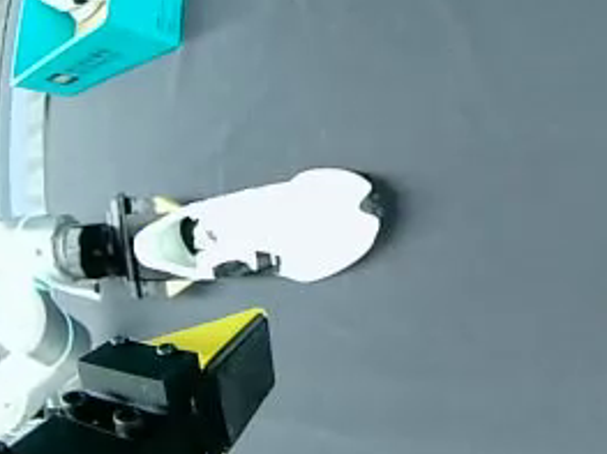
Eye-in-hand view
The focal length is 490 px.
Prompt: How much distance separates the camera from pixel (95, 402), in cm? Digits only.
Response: 9.4

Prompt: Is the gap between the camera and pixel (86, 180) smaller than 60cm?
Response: Nope.

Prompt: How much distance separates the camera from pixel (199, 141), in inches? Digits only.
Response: 25.2

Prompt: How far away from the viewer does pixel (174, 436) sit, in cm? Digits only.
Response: 9.3

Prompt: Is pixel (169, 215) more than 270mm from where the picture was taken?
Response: Yep.

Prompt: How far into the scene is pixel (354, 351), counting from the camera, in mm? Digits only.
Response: 527

